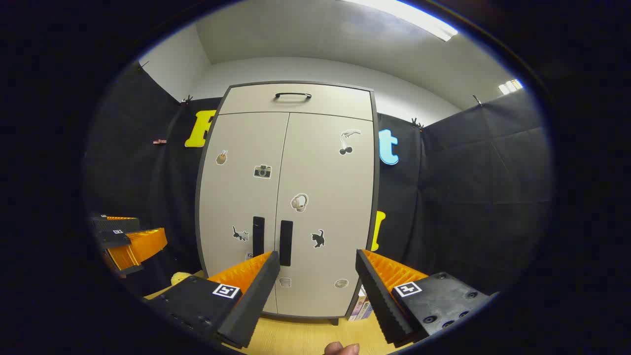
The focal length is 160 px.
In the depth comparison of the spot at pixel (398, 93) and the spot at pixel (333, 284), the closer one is the spot at pixel (333, 284).
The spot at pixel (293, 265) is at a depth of 16.2 inches.
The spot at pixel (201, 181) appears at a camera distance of 17.4 inches.
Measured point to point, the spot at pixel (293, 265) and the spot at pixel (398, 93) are 73.2 inches apart.
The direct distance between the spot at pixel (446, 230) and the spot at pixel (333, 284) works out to 26.8 inches.
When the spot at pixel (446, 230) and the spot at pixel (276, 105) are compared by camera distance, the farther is the spot at pixel (446, 230).
